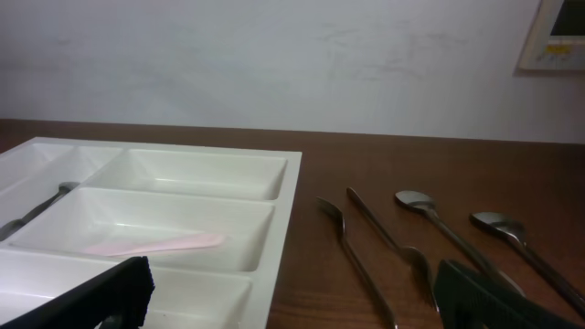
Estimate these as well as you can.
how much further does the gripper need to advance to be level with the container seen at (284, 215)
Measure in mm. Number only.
183
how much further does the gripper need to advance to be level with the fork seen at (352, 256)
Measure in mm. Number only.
182
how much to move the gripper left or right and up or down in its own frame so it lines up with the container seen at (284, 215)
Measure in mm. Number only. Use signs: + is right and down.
[-6, 103]
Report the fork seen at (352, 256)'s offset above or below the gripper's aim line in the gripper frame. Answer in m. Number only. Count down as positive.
0.157
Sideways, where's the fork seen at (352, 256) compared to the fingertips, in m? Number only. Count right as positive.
0.067
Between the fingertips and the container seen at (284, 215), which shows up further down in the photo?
the fingertips
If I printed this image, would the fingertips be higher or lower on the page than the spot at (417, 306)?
higher
